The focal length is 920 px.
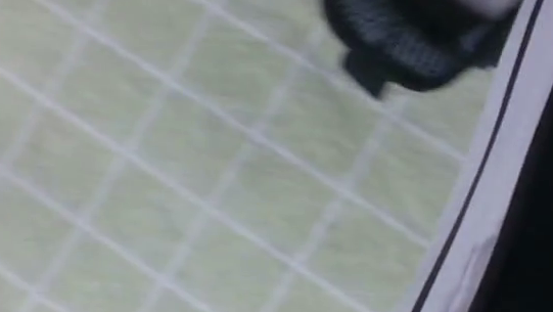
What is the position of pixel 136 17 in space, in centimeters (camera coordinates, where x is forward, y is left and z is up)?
(44.9, 6.7, 6.6)

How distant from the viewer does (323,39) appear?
0.43 m

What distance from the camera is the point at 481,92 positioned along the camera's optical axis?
0.41m

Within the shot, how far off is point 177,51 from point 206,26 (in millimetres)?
18

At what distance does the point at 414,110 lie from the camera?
1.366 feet

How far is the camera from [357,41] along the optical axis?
0.33 meters

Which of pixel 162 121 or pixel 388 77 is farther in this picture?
pixel 162 121

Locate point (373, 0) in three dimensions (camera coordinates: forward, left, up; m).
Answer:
(0.343, -0.035, 0.056)

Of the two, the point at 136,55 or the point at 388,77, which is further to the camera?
the point at 136,55

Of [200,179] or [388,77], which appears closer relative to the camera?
[388,77]

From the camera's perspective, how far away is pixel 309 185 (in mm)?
420

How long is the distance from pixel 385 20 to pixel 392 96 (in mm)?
84

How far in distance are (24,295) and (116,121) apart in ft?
0.31

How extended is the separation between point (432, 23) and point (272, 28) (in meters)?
0.10

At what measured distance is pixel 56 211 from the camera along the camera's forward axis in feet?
1.45

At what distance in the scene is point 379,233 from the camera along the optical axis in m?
0.41

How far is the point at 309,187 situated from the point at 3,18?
0.18 m

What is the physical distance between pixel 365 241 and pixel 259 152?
0.06 m

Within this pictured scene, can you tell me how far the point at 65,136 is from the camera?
447mm

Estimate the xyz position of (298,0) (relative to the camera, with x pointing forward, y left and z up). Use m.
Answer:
(0.435, -0.010, 0.071)

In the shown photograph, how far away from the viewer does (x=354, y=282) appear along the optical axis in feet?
1.34
